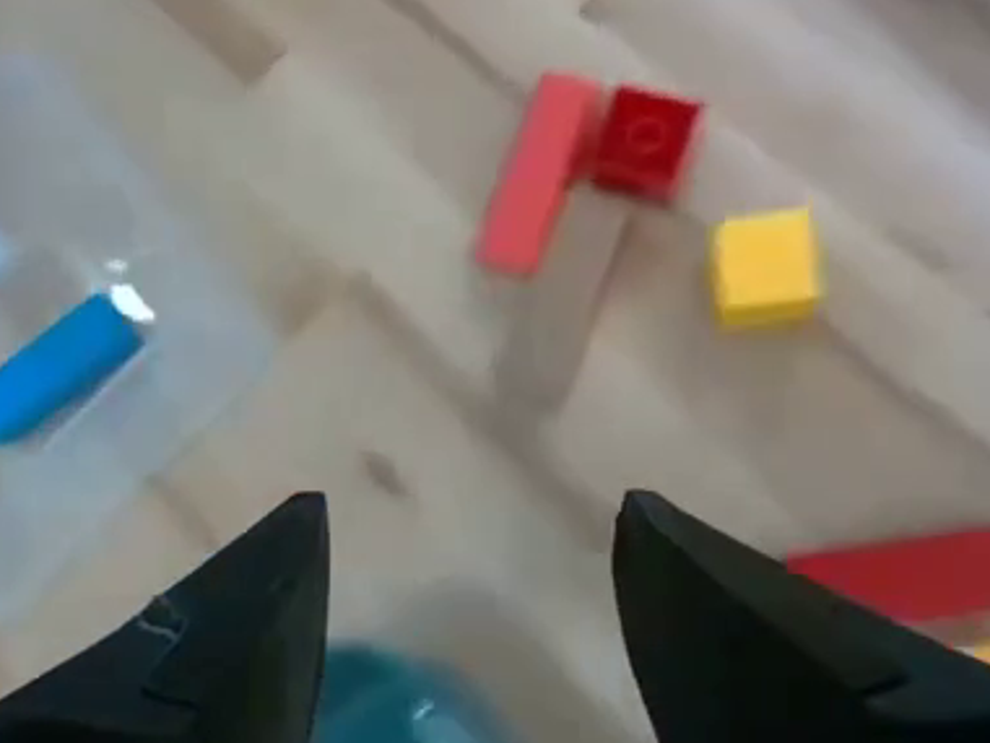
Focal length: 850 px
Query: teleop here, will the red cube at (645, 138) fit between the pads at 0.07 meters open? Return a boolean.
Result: True
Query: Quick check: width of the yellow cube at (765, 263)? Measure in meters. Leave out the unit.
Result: 0.032
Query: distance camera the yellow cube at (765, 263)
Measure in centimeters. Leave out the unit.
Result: 26.7
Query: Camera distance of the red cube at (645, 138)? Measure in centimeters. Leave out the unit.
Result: 29.7
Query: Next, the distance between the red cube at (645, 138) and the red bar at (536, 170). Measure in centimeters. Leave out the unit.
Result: 3.9
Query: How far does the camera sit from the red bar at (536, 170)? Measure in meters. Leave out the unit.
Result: 0.309
